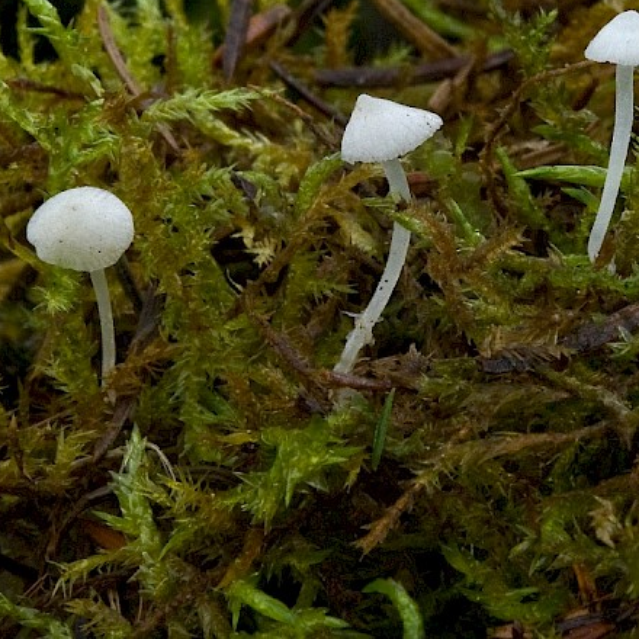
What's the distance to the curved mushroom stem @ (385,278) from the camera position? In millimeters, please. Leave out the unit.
132
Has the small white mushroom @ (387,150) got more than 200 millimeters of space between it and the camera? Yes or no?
no
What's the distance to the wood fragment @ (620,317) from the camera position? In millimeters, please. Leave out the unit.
127
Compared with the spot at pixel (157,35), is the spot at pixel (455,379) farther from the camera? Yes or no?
no
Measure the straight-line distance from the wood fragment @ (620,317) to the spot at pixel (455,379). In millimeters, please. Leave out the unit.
17
